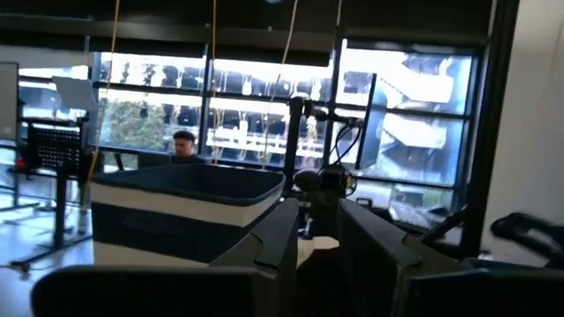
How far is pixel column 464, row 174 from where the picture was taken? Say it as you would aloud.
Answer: Three hundred thirty-three centimetres
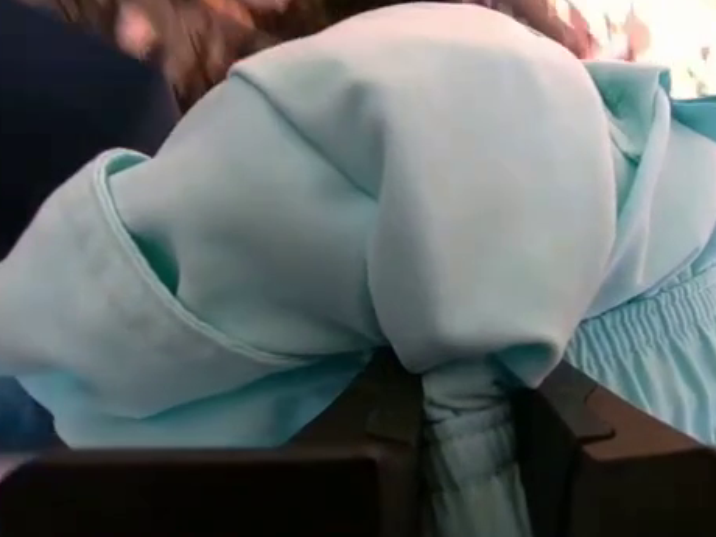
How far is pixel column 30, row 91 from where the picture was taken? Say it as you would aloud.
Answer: Forty-six centimetres
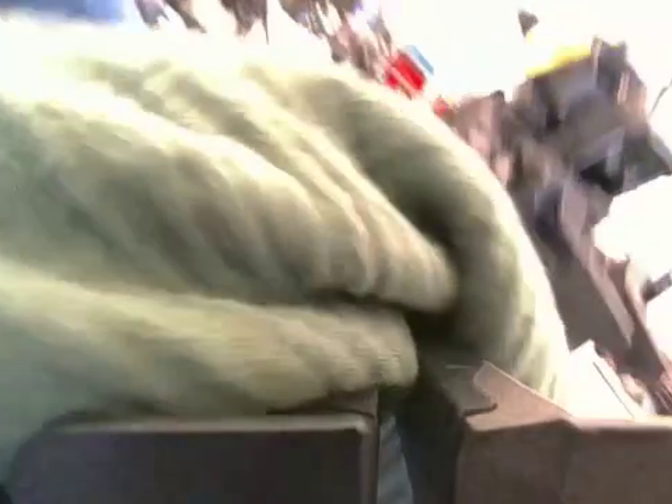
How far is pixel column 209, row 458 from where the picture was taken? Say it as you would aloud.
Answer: Three centimetres
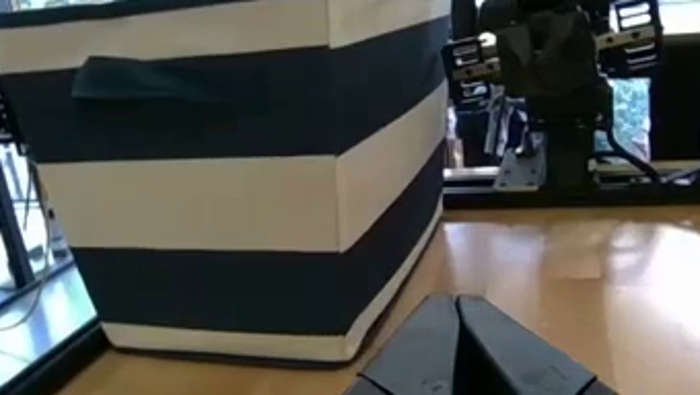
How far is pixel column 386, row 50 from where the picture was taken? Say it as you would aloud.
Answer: Forty-six centimetres
